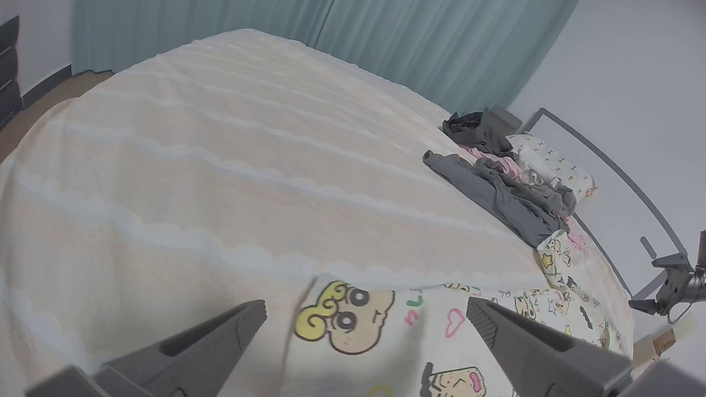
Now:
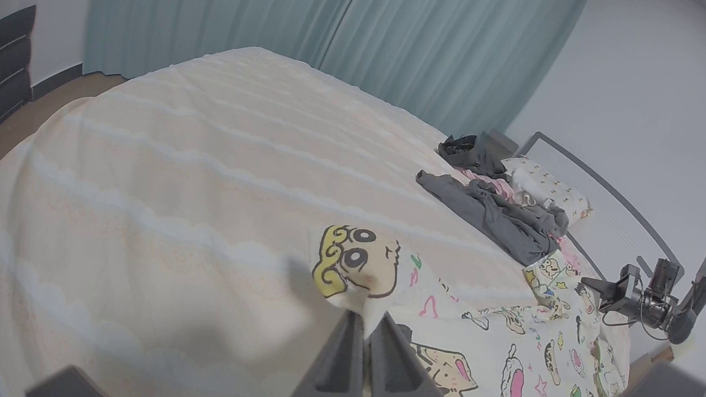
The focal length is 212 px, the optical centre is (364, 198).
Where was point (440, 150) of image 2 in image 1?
[445, 128]
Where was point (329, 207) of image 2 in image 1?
[334, 196]
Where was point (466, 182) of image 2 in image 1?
[473, 161]
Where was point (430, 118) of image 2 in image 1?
[431, 95]
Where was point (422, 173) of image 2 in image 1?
[428, 153]
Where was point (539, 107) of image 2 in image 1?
[542, 82]
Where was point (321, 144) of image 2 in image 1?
[321, 127]
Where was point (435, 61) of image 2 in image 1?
[435, 36]
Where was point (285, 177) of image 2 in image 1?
[283, 165]
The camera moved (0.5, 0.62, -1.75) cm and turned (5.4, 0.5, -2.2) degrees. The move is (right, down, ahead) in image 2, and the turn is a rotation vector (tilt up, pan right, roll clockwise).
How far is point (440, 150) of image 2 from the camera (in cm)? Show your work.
Match in image 1: (445, 128)
Lens distortion: small
Without the rotation = (445, 128) rotated by (-5.4, -0.5, 2.2) degrees = (443, 153)
Disparity in x = 443 - 440 = 3 px, too small to triangulate
Depth ≈ 62.6 cm
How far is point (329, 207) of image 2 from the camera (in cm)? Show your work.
Match in image 1: (334, 196)
Lens distortion: small
Without the rotation = (334, 196) rotated by (-5.4, -0.5, 2.2) degrees = (332, 215)
Disparity in y = 215 - 207 = 8 px, too small to triangulate
Depth ≈ 19.9 cm
